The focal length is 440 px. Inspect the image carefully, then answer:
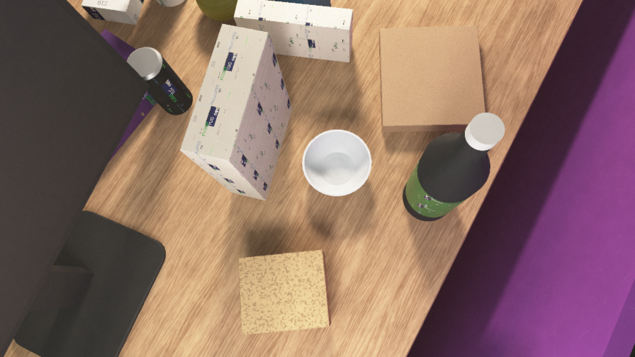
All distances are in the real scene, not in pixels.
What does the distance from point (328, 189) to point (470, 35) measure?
1.118ft

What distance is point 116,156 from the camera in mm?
727

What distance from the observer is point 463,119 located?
0.673 meters

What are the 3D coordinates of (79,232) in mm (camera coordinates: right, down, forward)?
(-376, 86, 689)

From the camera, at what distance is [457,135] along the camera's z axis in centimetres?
46.5

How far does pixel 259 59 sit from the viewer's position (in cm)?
50.2

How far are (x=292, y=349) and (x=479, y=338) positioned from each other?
31.8cm

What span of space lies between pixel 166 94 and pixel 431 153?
410mm

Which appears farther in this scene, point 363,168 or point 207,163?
point 363,168

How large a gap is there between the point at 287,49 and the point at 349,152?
206mm

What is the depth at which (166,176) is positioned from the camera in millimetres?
713

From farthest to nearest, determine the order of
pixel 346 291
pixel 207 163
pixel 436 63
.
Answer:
pixel 436 63 > pixel 346 291 > pixel 207 163

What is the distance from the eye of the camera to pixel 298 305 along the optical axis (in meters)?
0.588

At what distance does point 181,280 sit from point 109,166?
22.8 cm

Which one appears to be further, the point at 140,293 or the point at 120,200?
the point at 120,200

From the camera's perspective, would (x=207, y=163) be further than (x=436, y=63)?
No

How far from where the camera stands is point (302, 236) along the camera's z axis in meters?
0.674

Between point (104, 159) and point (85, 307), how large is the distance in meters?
0.246

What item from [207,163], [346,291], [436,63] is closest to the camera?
[207,163]

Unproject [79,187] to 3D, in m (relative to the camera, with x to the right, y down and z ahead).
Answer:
(-0.300, 0.011, 0.550)

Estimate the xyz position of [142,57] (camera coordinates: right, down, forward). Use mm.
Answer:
(-246, -170, 616)

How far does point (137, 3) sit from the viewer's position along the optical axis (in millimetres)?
777

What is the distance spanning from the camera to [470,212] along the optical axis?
2.184 ft
